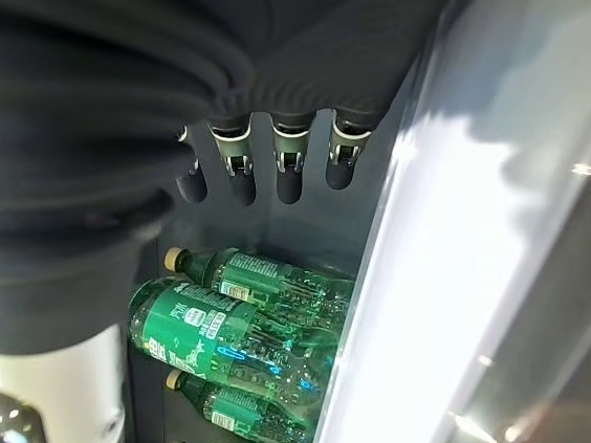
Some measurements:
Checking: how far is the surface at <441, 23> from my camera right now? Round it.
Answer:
10 centimeters
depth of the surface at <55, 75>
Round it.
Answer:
4 centimeters
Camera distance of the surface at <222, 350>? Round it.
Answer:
23 centimeters
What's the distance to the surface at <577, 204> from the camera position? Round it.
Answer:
7 centimeters
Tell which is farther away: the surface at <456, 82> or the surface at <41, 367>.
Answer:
the surface at <456, 82>
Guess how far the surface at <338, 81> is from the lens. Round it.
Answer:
7 centimeters
